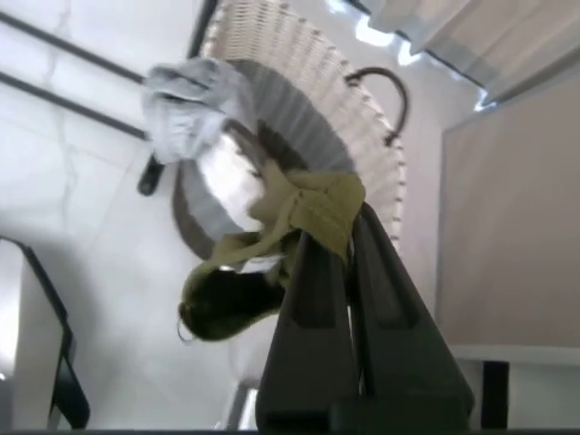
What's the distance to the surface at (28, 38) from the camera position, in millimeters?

945 mm.

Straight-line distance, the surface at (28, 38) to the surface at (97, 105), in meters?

0.216 m.

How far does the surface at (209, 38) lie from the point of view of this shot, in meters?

0.606 m.

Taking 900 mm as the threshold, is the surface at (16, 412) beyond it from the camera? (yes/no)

No.

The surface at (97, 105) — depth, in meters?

0.966 m.

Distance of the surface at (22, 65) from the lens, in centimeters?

92.4 cm.

